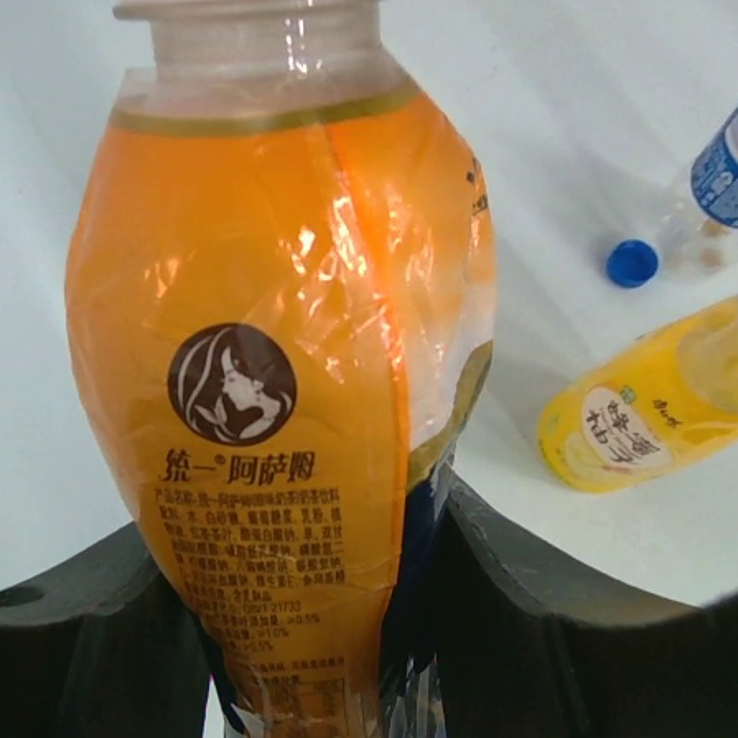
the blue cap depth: 16.7 inches
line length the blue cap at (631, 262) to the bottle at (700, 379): 8.5 inches
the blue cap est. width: 1.3 inches
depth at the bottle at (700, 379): 9.3 inches
